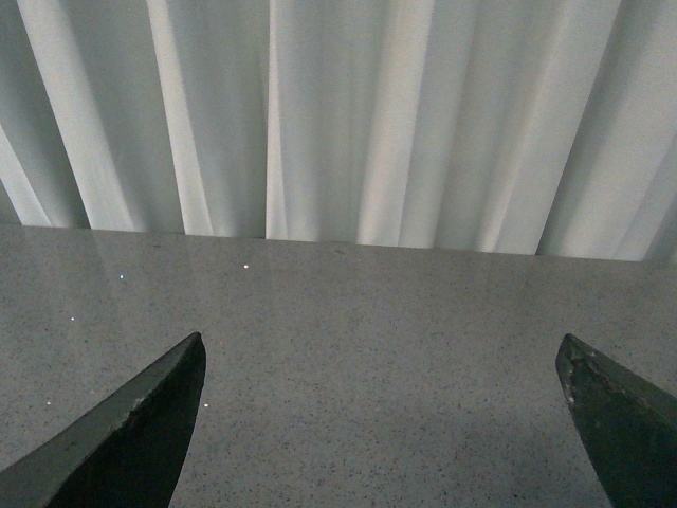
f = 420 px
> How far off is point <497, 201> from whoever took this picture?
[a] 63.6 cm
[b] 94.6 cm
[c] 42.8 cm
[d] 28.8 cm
[a]
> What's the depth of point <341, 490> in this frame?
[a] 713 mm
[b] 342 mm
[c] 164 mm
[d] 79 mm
[b]
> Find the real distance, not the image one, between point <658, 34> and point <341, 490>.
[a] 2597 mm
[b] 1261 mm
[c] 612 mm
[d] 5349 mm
[c]
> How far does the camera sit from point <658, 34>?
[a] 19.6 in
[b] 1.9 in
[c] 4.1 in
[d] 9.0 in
[a]
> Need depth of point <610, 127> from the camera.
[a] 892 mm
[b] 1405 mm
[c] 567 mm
[c]
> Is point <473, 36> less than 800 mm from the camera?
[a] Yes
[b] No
[a]
